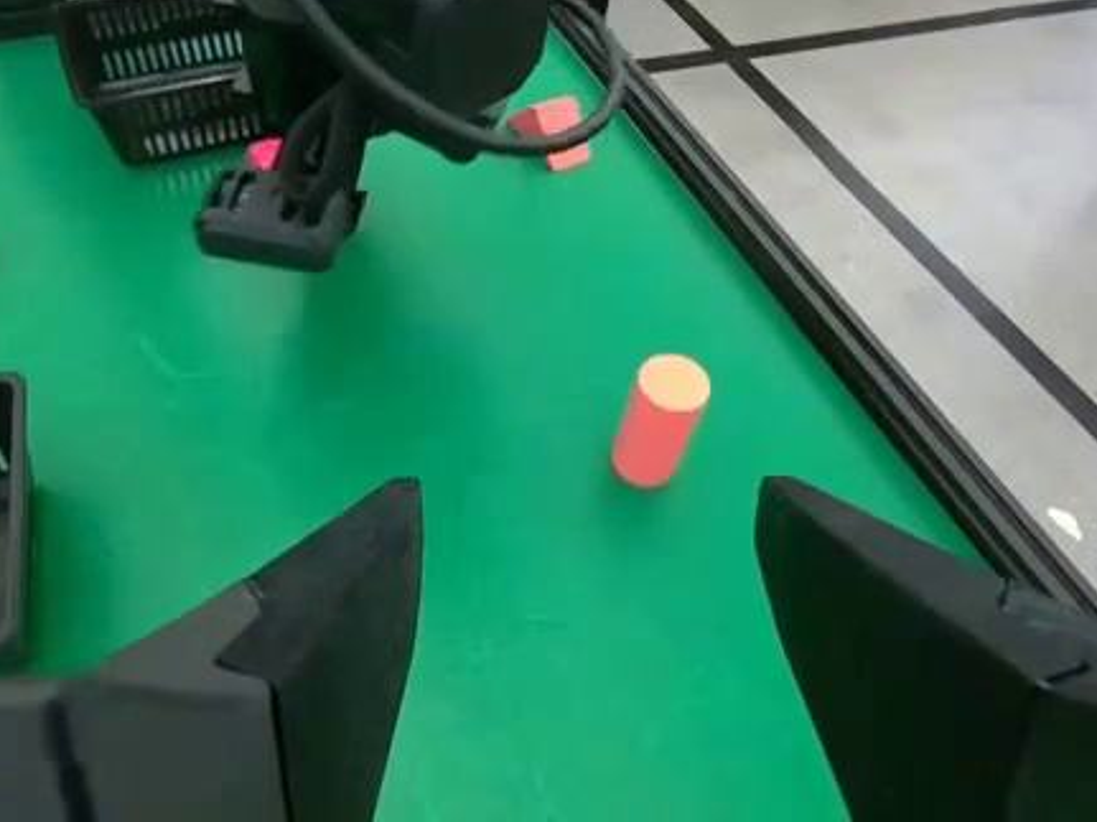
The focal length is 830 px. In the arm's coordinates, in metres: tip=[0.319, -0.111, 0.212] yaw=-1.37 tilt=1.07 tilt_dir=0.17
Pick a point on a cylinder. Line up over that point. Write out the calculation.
Cylinder: pixel (673, 380)
Going straight down, the gripper lands: below the picture
Error right in the picture: about 0.062 m
Error up in the picture: about 0.156 m
Picture right, in the arm's axes = (cos(yaw), sin(yaw)) = (cos(-1.37), sin(-1.37)) = (0.199, -0.980)
Picture up, in the arm's axes = (-sin(yaw), cos(yaw)) = (0.980, 0.199)
Move = error right * picture right + error up * picture up = 0.062 * (0.199, -0.980) + 0.156 * (0.980, 0.199) = (0.165, -0.030) m
New position = tip + move = (0.319, -0.111) + (0.165, -0.030) = (0.484, -0.141) m
Length of the move = sqrt(0.165^2 + (-0.030)^2) = 0.168 m
Already lined up (within 0.02 m)? 0.168 >= 0.02, so no
